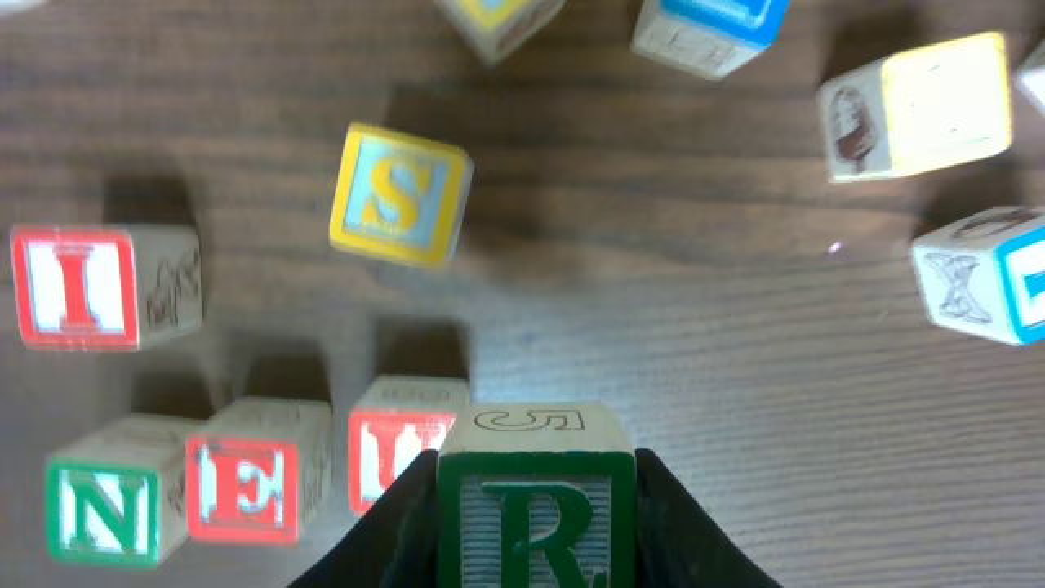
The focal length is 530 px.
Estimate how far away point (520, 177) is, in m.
0.162
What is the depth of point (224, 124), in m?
0.157
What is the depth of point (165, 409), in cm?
16.9
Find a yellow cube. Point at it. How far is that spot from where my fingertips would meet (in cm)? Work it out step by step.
Where the fingertips would meet: pixel (520, 482), depth ~ 9.5 cm
Yellow cube: pixel (404, 178), depth ~ 13.2 cm
Forward = object depth - fingertip depth = 13.2 - 9.5 = 3.7 cm
Right of the fingertips ~ -2.9 cm
Down from the fingertips ~ -6.2 cm
Straight-line distance = sqrt(forward**2 + right**2 + down**2) = sqrt(3.7**2 + (-2.9)**2 + (-6.2)**2) = 7.8 cm
